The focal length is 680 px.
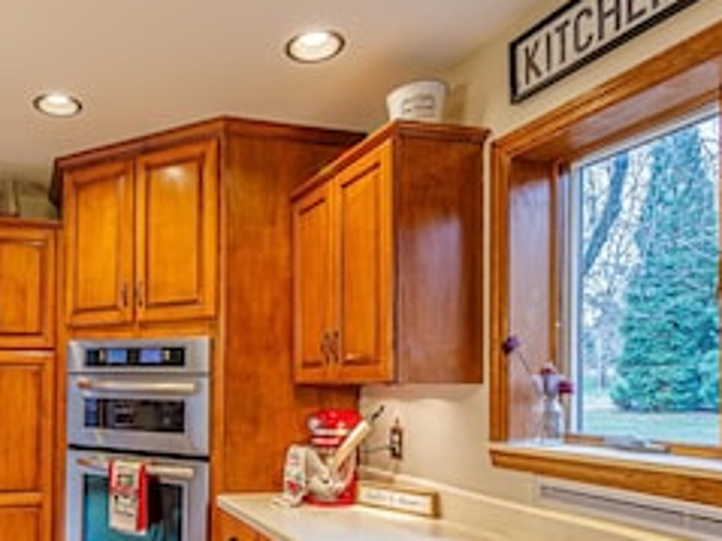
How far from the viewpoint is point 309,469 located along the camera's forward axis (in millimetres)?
2341

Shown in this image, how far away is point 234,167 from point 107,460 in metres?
1.29

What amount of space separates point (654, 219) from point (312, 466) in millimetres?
1213

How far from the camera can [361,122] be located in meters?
2.86

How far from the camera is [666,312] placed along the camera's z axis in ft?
6.40

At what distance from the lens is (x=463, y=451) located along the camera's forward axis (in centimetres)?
218

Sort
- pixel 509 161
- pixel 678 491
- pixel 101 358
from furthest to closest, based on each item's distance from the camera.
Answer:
pixel 101 358 > pixel 509 161 > pixel 678 491

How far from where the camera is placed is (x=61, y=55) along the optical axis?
209 centimetres

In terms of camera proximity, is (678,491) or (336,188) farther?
(336,188)

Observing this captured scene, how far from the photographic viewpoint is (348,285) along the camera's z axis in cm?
231

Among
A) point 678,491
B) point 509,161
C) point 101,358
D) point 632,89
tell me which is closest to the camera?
point 678,491

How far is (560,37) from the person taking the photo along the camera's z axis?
207 centimetres

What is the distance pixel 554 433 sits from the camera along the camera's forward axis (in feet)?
6.94

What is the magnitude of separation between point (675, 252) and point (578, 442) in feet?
1.77

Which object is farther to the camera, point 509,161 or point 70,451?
point 70,451

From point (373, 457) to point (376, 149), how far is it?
1.10m

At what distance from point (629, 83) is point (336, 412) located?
1341 millimetres

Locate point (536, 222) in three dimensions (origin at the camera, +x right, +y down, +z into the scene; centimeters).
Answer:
(45, -12, 224)

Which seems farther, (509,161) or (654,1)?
(509,161)

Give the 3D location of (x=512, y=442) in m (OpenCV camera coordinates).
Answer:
(0.38, 0.50, 2.06)

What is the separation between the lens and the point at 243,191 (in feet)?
8.71

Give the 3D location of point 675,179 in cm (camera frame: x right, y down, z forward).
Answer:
(70, -19, 199)

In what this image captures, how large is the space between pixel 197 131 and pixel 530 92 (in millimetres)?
1178
